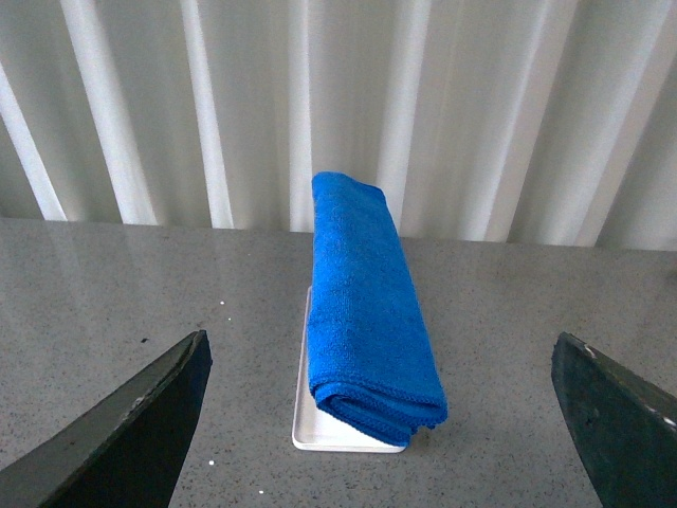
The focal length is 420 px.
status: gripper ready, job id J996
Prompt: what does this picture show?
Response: a folded blue towel lies over a white tray on a grey surface, with a pale curtain behind and two dark gripper fingers at the sides.

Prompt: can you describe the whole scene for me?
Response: a speckled grey surface stretches back to a light grey curtain hanging in folds. a folded blue cloth sits on a white tray in the middle, sticking out past its edge. two dark gripper fingers reach in from the left and right.

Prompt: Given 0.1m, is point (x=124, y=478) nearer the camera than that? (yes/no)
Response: Yes

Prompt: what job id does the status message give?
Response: the job id is J996.

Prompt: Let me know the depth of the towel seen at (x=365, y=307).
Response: About 0.350m

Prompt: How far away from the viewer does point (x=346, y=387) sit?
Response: About 0.287m

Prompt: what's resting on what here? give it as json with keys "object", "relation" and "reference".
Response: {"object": "blue towel", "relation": "on", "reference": "white tray"}

